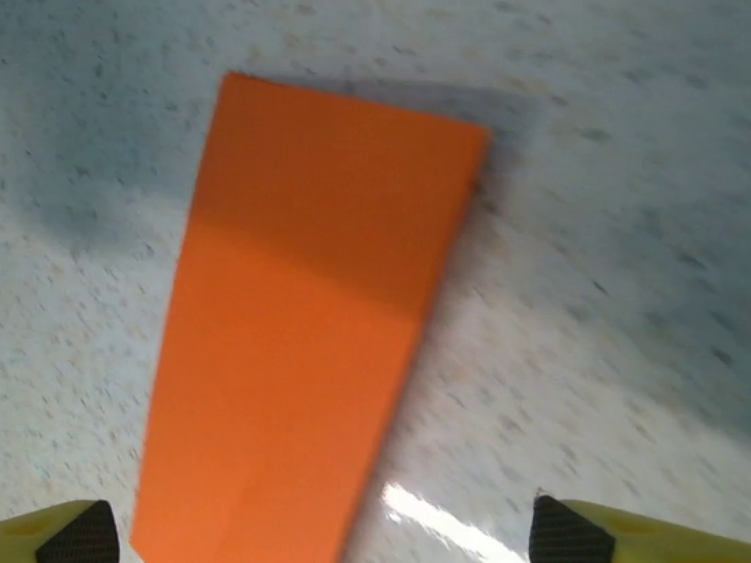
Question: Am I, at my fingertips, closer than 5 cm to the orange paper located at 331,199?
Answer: No

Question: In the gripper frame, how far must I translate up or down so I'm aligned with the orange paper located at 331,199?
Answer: 3.8 cm up

